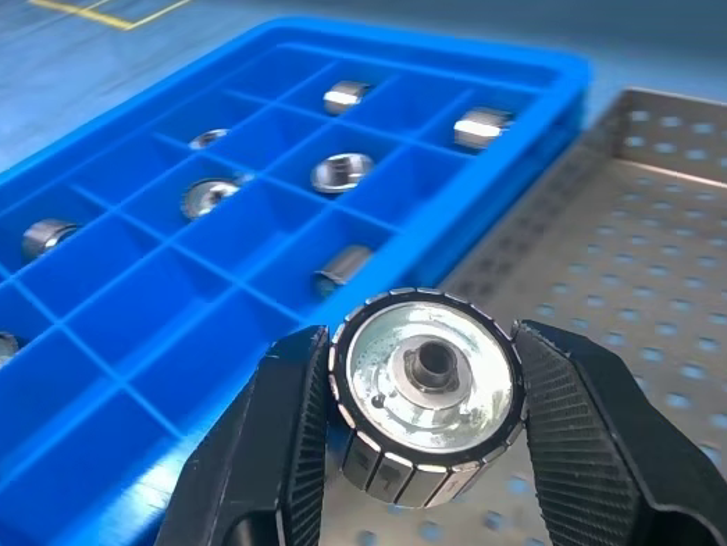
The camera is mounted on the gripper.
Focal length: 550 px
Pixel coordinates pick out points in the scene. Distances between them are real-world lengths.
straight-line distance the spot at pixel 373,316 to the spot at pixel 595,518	2 inches
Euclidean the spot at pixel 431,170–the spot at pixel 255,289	5 inches
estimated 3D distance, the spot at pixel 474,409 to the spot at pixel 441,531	5 inches
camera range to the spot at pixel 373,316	4 inches
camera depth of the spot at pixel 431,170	11 inches
